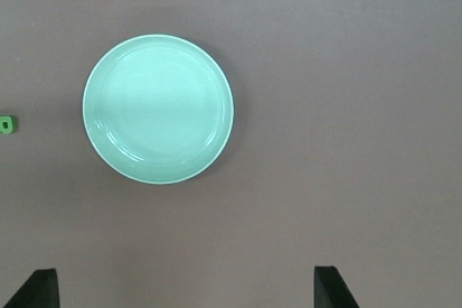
[request] You're trying to reach the mint green plate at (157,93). Move left or right?
[reply] left
[request] How much farther forward along the gripper's pointing direction is the mint green plate than the fingertips, in inches?
[reply] 16.9 inches
[request] Does pointing the jaws straight at the mint green plate require an upward or a downward shift in the gripper camera image?
[reply] up
